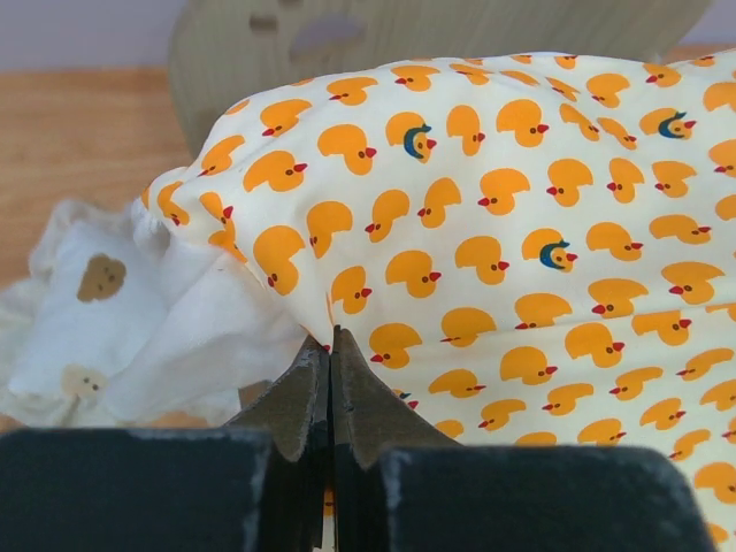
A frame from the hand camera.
Operator: Say which is nearer to the lens: the point at <48, 423> or the point at <485, 391>.
Robot: The point at <485, 391>.
Operator: Any idea how far the point at <56, 254> is from the point at <639, 112>? Give it in inches.
Robot: Approx. 15.6 in.
Operator: Estimate the camera's range to the point at <94, 237>. Give it in inches.
Robot: Approx. 14.8 in.
Operator: Where along the depth axis is the point at <18, 120>, counting from the camera? Give it in inches.
Robot: Approx. 17.5 in.
Operator: Please tell me the depth of the point at <56, 254> as seen from the camera. Give it in inches.
Robot: Approx. 14.8 in.
Operator: Does the point at <392, 314> lie beyond 12 in of the camera?
Robot: Nope.
